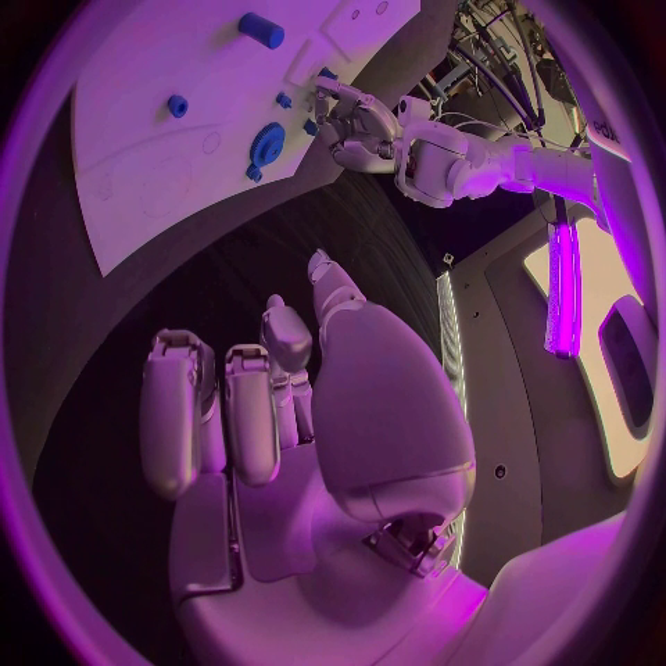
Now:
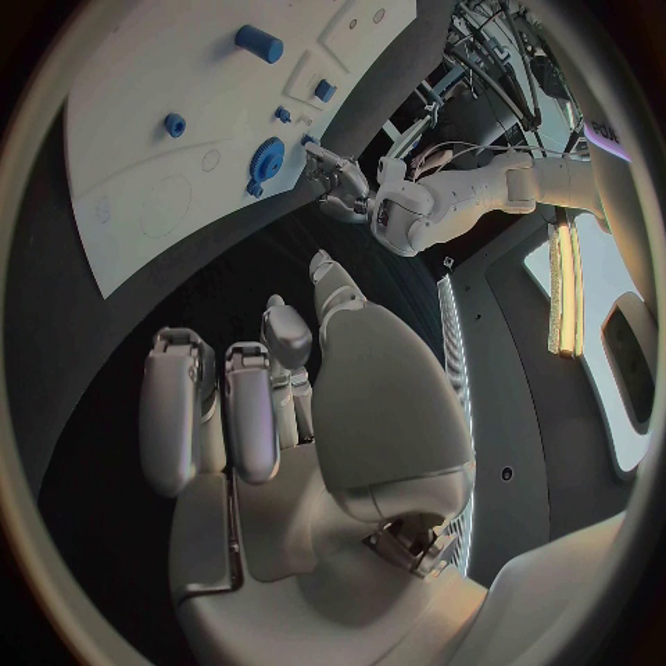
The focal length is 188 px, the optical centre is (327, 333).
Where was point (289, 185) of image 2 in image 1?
[289, 172]
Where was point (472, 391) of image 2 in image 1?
[468, 390]
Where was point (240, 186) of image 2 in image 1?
[240, 170]
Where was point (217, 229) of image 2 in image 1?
[216, 213]
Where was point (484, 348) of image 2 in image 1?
[481, 346]
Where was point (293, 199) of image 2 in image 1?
[293, 186]
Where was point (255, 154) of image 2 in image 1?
[256, 139]
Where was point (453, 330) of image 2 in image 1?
[451, 328]
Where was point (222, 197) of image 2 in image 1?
[222, 180]
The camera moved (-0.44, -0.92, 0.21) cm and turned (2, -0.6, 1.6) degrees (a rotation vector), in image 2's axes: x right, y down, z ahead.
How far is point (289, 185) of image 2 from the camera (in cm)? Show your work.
In image 1: (289, 172)
Lens distortion: too large to triangulate
Depth by eye ≈ 35.9 cm
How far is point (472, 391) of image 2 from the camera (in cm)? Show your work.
In image 1: (468, 390)
Lens distortion: too large to triangulate
Depth by eye ≈ 127.5 cm
